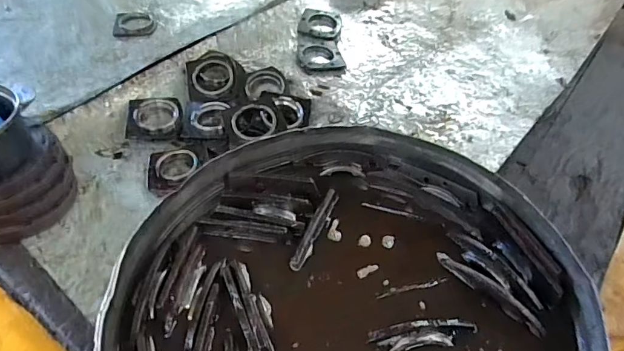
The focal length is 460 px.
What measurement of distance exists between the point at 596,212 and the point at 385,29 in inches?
36.77

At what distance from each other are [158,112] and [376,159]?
0.782 metres

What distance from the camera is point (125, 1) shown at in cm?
174.0

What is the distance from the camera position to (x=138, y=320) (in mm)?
576

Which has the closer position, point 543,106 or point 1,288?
point 1,288

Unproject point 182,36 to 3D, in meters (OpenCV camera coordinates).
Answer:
(-0.449, -0.482, 1.597)

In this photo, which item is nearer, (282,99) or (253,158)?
(253,158)

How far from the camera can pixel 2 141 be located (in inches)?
36.01

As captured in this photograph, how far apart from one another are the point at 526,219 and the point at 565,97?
96.9cm

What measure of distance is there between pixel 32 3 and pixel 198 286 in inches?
63.39

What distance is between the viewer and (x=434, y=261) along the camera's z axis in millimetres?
639

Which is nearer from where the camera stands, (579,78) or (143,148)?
(143,148)

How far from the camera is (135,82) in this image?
1369mm

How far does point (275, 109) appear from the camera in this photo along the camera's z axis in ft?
4.220

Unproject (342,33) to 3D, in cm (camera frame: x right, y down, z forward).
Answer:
(11.2, -51.0, 163.4)

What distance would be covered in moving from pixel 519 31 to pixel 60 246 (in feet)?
5.247

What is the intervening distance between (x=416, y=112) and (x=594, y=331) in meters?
0.895

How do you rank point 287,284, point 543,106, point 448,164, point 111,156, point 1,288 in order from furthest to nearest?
1. point 543,106
2. point 111,156
3. point 1,288
4. point 448,164
5. point 287,284

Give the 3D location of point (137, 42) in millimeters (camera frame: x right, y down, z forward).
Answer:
(-600, -459, 1585)

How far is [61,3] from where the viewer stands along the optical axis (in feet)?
5.618

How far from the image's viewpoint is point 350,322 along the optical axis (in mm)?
587

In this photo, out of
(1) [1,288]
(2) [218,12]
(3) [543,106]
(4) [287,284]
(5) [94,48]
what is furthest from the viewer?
(2) [218,12]

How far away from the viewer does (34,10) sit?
169.4 cm
